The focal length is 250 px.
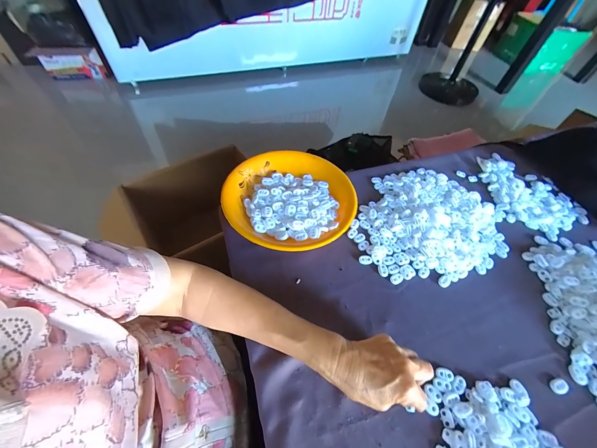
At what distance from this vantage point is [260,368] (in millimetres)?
332

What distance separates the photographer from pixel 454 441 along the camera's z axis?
29.7 centimetres

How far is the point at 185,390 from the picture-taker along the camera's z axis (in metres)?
0.277

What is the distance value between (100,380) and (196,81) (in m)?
2.392

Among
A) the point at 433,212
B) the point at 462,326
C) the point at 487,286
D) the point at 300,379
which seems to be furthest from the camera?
the point at 433,212

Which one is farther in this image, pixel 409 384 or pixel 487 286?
pixel 487 286

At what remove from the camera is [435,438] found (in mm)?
299

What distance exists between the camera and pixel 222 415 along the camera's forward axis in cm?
30.1

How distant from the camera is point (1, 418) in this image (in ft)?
0.416

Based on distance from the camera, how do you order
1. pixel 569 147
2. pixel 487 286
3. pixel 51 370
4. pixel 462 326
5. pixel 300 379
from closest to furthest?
pixel 51 370 < pixel 300 379 < pixel 462 326 < pixel 487 286 < pixel 569 147

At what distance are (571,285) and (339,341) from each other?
42.1 cm

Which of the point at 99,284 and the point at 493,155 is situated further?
the point at 493,155

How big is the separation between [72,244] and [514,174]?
82.8 centimetres

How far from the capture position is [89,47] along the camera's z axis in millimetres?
1890

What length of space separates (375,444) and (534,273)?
40.5 cm

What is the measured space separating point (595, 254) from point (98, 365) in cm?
74.9

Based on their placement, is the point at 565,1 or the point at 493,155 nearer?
the point at 493,155

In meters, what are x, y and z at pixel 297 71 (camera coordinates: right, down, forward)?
(-0.010, -1.421, 2.358)

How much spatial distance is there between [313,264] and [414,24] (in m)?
2.718

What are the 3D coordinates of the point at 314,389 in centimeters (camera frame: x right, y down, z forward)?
(2.1, 21.1, 32.3)

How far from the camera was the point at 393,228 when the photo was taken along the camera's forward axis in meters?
0.475

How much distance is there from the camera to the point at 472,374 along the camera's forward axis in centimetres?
34.3

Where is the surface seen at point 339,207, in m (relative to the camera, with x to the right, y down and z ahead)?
(0.077, -0.032, 0.482)
